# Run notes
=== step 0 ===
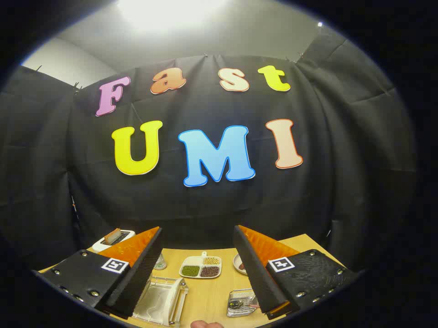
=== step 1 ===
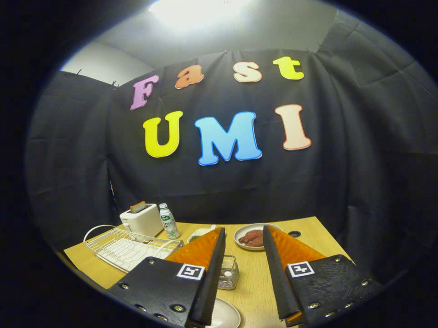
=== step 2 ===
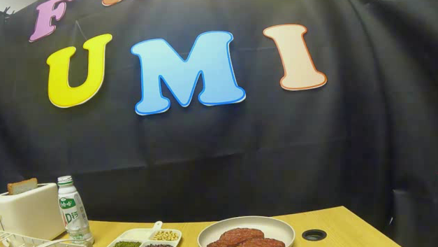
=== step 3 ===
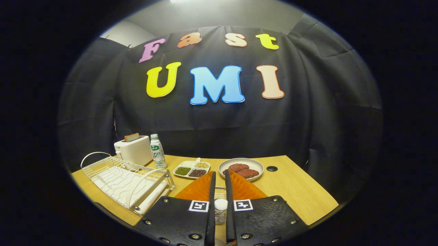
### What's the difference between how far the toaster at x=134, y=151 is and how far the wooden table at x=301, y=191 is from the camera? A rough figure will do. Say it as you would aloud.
fifteen centimetres

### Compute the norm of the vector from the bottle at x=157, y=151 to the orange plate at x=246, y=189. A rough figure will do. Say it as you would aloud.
forty-eight centimetres

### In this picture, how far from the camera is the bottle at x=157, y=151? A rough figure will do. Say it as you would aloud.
forty-five centimetres

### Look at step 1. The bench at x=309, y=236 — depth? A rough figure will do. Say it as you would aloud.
forty-four centimetres

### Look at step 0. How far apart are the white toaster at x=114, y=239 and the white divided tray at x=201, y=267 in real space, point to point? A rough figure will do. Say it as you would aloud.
thirty-six centimetres

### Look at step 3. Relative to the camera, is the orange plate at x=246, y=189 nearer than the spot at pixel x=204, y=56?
yes

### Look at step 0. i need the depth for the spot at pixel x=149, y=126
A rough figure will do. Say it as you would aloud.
seventy centimetres

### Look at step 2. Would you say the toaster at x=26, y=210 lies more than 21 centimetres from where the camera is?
yes

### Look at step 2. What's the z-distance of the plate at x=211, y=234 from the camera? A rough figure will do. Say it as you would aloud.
forty-four centimetres

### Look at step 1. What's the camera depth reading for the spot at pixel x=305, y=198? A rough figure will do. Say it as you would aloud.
seventy centimetres

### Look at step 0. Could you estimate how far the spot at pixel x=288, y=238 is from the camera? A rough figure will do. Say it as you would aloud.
sixty centimetres

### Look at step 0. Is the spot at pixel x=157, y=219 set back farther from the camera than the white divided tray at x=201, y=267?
yes

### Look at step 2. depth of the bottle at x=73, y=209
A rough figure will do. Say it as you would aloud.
forty centimetres

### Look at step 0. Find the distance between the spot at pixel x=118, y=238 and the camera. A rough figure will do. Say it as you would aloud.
forty-one centimetres

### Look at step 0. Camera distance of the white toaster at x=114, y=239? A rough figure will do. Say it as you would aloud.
thirty-nine centimetres

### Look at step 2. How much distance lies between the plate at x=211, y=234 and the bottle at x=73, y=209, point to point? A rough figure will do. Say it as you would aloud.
thirty-two centimetres

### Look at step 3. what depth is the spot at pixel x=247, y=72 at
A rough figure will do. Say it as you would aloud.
sixty-six centimetres

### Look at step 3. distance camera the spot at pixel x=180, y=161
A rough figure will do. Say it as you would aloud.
fifty-six centimetres

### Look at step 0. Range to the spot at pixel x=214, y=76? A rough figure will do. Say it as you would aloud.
seventy-five centimetres

